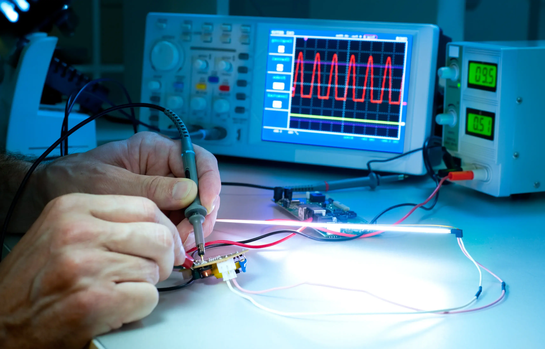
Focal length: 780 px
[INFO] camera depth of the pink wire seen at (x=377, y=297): 58.4 centimetres
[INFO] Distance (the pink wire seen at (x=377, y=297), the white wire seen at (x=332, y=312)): 4.6 centimetres
